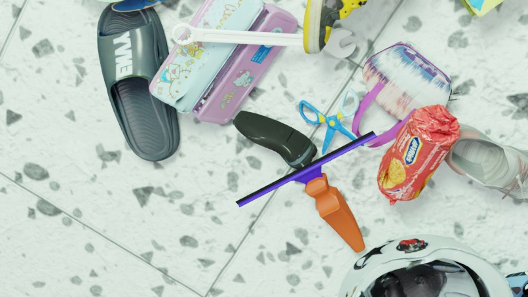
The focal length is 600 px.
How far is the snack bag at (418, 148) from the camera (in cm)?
90.0
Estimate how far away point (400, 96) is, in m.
0.885
